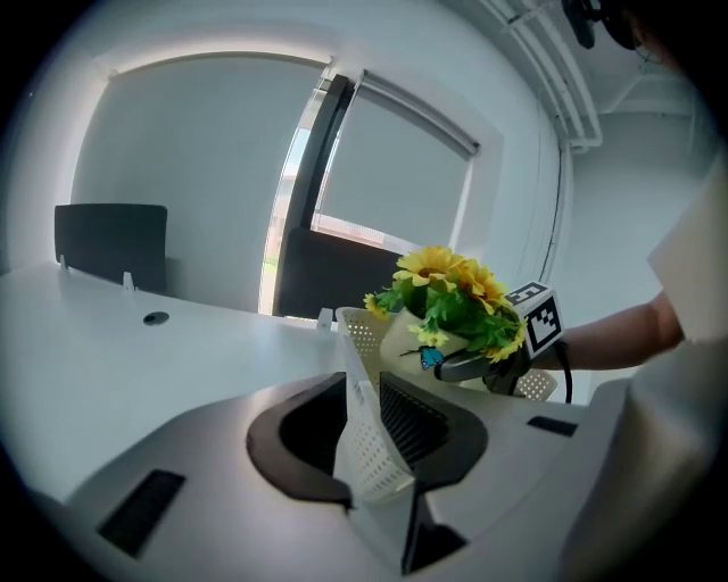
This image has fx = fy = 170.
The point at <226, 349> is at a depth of 27.6 centimetres.
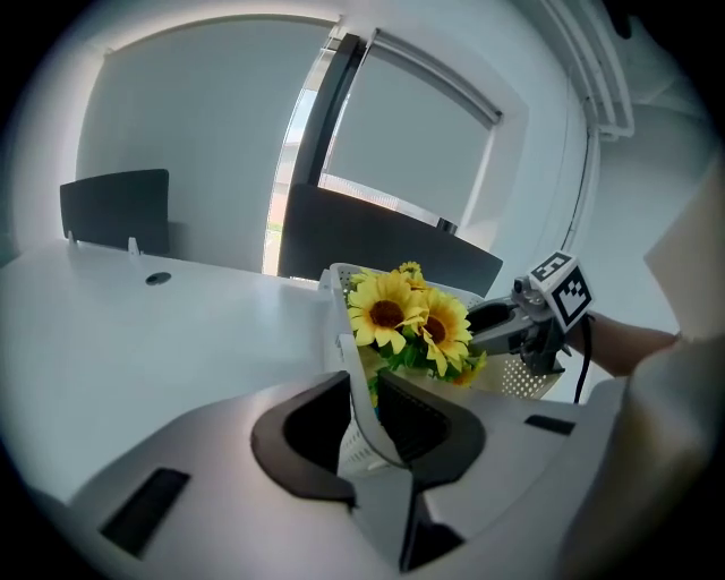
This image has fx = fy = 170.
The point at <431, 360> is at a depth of 14.4 centimetres.
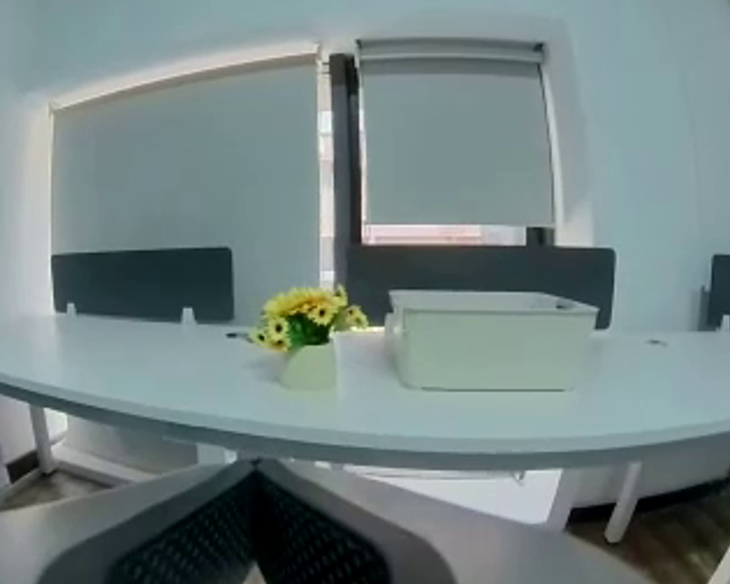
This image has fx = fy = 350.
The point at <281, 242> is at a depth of 117.7 centimetres.
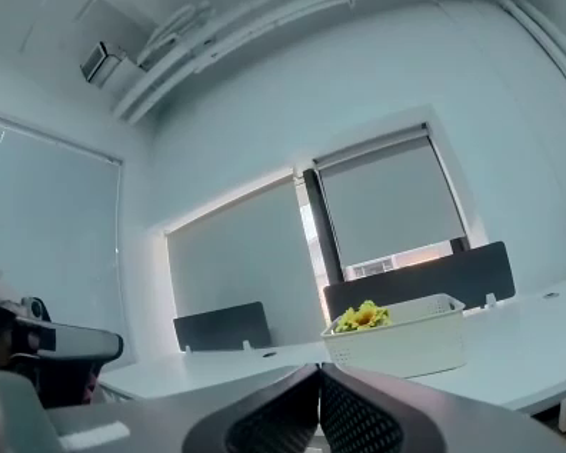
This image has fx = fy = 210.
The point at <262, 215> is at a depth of 138.5 centimetres.
